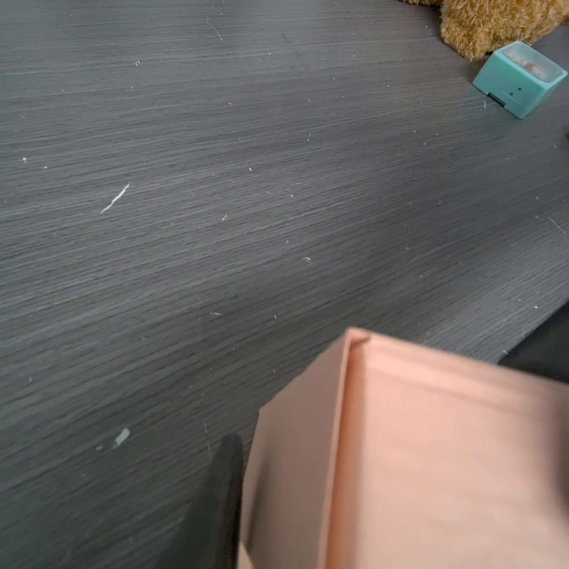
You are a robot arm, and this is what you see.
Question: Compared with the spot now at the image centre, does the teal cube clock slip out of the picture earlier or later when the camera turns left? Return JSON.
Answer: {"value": "earlier"}

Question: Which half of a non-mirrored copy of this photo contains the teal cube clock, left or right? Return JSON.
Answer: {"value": "right"}

